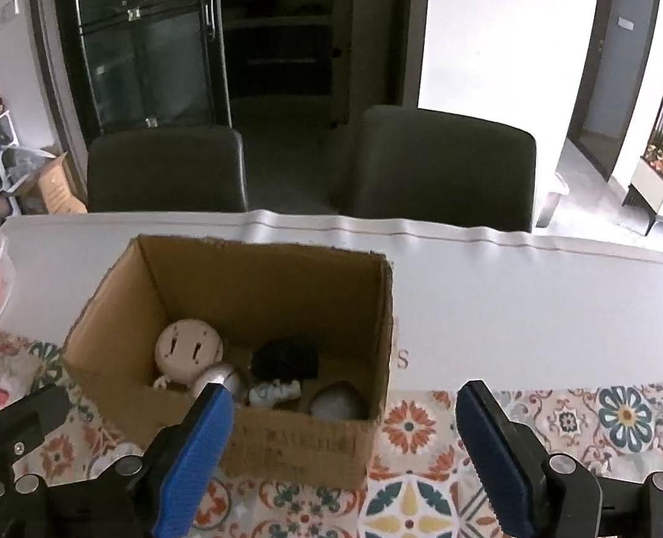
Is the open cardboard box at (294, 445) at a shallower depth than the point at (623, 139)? yes
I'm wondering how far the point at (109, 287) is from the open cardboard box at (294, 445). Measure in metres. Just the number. 0.201
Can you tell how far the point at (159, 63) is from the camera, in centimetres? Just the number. 129.4
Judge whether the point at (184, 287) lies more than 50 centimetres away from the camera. no
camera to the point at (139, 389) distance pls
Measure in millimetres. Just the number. 213
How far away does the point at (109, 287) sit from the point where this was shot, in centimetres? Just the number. 28.7
